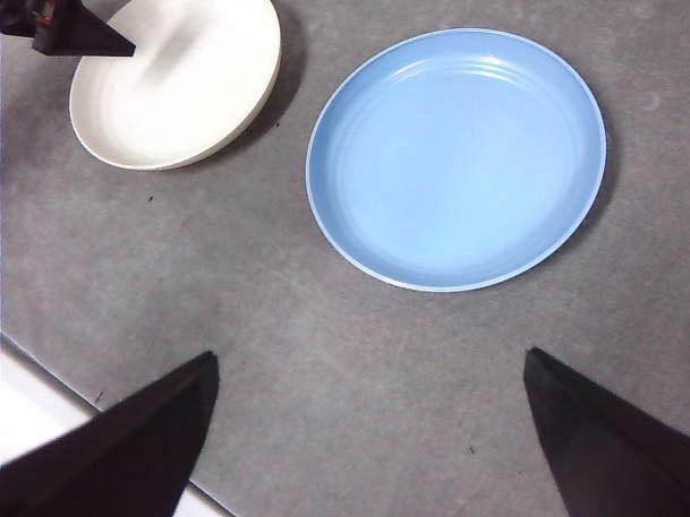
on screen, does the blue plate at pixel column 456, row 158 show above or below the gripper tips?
above
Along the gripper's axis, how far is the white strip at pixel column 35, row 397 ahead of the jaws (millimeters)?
211 millimeters
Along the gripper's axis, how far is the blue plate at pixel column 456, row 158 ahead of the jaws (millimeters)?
258 millimeters
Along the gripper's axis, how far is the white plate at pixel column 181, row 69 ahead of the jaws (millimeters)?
376 millimeters
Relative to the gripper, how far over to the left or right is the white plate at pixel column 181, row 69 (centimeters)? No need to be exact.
left by 17 centimeters
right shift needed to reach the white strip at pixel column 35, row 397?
nope
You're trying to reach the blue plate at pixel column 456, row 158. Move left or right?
right
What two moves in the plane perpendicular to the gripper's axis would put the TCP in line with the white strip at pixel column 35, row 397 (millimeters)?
left by 251 millimeters / down by 173 millimeters
